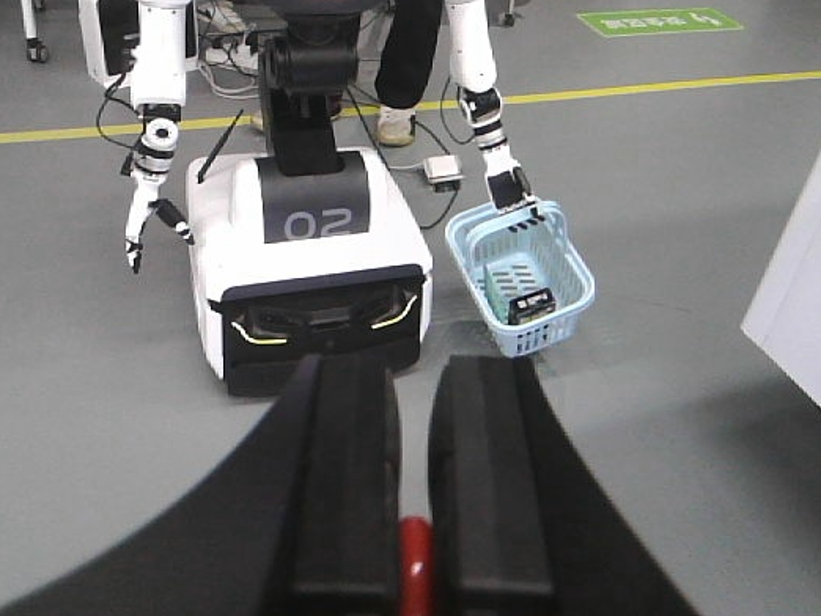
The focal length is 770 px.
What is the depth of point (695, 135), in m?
2.669
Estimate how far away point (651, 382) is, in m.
1.696
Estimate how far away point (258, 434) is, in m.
0.098
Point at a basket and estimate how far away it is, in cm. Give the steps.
Position in the image: (519, 250)
Opposite edges: (495, 207), (557, 341)
Span in the image = √((557 - 495)² + (341 - 207)²) = 148 px
True span ≈ 30.6 cm
Depth = focal length · true span / span in the image = 770 · 30.6 / 148 = 159.2 cm
